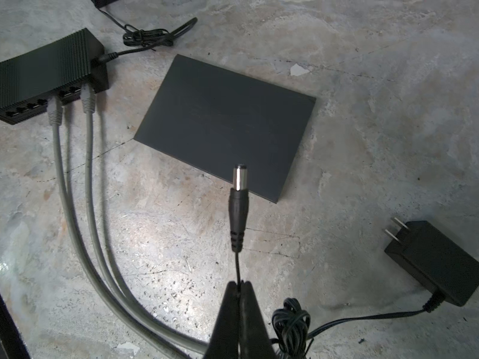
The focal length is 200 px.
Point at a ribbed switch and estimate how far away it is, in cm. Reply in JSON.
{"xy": [42, 74], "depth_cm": 24.4}
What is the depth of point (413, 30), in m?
0.222
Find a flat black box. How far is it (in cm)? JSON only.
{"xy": [223, 124], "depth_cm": 20.2}
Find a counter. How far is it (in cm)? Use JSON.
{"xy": [393, 93], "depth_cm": 21.0}
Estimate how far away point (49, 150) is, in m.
0.252
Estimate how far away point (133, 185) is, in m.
0.227
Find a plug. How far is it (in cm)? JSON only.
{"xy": [239, 183], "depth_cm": 8.4}
